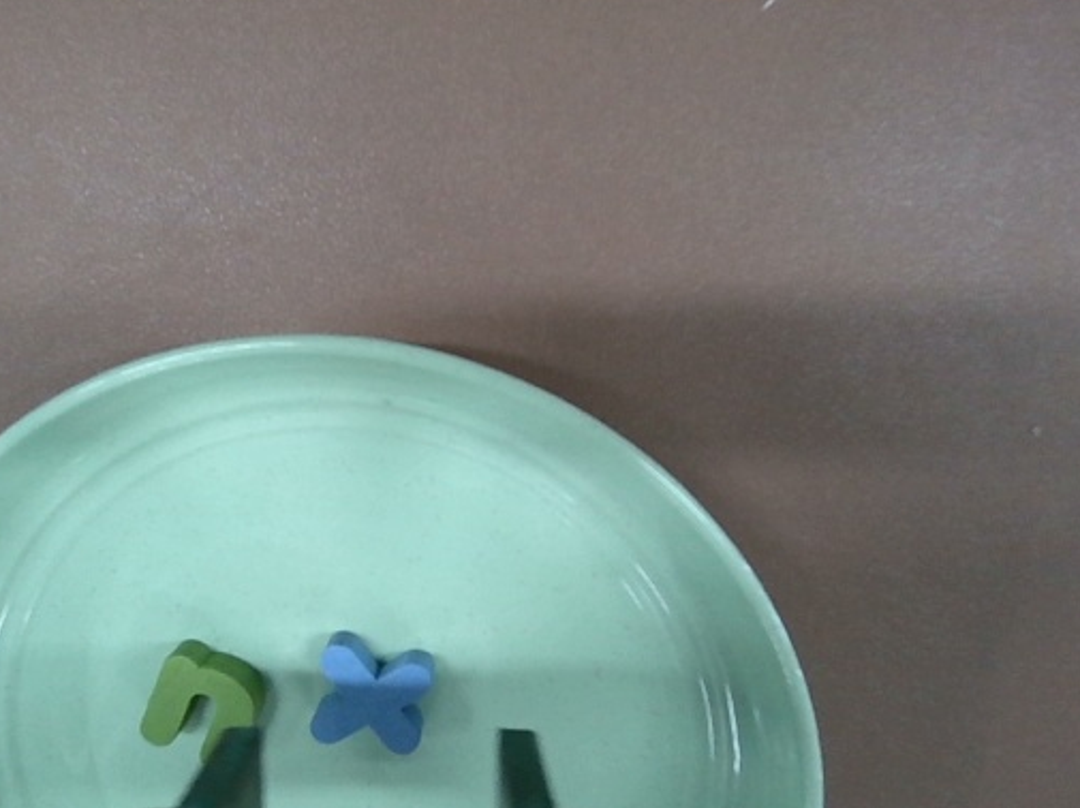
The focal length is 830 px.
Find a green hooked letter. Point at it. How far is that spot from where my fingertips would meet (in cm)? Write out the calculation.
Where the fingertips would meet: pixel (376, 803), depth ≈ 16.4 cm
Green hooked letter: pixel (202, 693), depth ≈ 18.7 cm
Ahead = object depth - fingertip depth = 18.7 - 16.4 = 2.3 cm
Right of the fingertips ≈ -4.1 cm
Down from the fingertips ≈ -1.6 cm
Total distance = √(ahead² + right² + down²) = √(2.3² + (-4.1)² + (-1.6)²) = 5.0 cm
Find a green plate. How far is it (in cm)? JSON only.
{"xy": [636, 503], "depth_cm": 15.8}
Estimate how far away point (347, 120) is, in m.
0.163
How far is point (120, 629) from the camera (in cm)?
18.9
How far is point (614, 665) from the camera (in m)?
0.181
